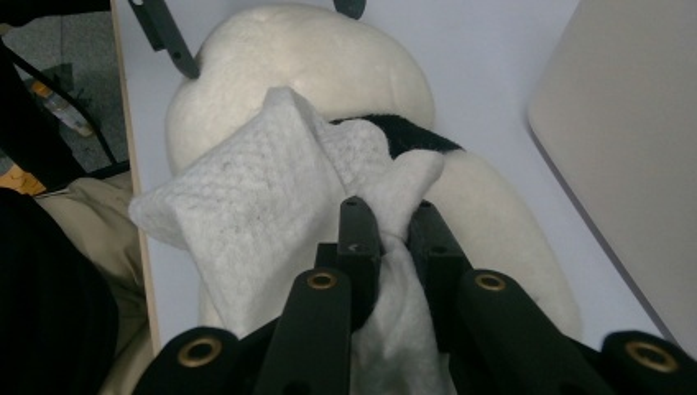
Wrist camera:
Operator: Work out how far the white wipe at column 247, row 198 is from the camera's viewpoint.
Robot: 120 mm
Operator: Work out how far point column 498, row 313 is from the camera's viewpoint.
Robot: 62 mm
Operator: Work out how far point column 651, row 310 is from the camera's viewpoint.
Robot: 207 mm
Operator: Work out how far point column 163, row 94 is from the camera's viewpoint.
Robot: 297 mm
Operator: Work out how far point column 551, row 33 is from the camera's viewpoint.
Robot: 313 mm
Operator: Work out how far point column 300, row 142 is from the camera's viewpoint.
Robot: 136 mm
